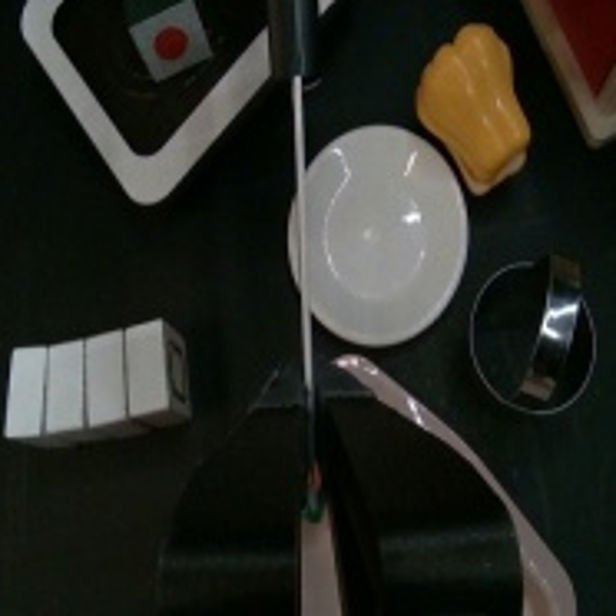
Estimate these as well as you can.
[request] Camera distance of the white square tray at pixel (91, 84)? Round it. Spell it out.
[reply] Thirty-three centimetres
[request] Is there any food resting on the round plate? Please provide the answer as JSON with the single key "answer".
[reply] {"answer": "no"}
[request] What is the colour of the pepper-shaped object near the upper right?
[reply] Yellow-orange
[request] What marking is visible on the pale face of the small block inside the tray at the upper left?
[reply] The pale face bears a solid red circular dot.
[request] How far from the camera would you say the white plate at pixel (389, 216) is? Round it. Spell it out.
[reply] Thirty-one centimetres
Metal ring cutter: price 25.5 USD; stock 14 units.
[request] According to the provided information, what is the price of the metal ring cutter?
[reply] 25.5 USD
